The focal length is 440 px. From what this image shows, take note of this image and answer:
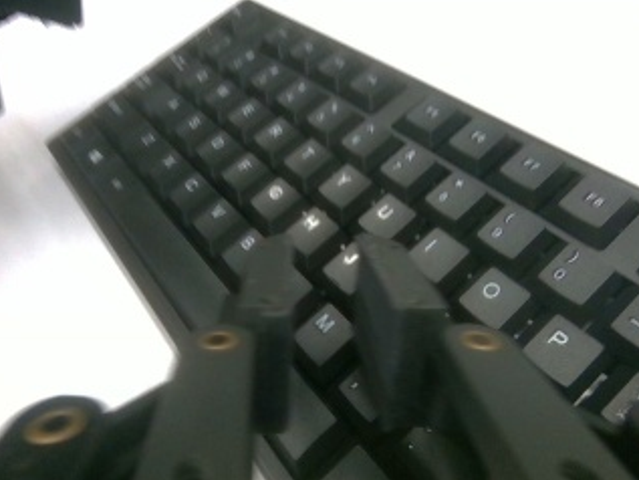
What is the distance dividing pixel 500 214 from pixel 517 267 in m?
0.016

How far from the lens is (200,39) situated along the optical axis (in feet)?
0.699

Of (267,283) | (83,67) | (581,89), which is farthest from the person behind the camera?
(83,67)

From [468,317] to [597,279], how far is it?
0.032 meters

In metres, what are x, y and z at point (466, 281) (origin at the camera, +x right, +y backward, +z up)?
(0.040, -0.123, -0.011)

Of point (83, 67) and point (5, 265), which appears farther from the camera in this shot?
point (83, 67)

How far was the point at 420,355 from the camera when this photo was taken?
73 mm

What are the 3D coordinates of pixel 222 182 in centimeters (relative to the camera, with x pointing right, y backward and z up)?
(-3.6, -16.0, 2.1)

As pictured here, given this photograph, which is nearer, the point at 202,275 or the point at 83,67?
the point at 202,275

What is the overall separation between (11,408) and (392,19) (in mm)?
240

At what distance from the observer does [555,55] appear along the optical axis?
192mm

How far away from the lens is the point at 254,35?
20.7 centimetres

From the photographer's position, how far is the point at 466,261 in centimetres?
12.4

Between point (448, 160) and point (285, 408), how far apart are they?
102 millimetres

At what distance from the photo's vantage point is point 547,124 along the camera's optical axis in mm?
173

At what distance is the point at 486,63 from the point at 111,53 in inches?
8.45

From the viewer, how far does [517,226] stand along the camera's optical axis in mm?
126

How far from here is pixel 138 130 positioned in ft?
0.606

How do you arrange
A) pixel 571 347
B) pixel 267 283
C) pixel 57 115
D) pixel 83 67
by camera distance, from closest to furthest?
pixel 267 283, pixel 571 347, pixel 57 115, pixel 83 67

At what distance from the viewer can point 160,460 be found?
0.046 metres

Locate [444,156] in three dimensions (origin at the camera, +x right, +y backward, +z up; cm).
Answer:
(4.1, -14.8, 2.8)

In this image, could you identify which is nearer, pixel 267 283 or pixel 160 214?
pixel 267 283

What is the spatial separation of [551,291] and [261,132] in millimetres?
111
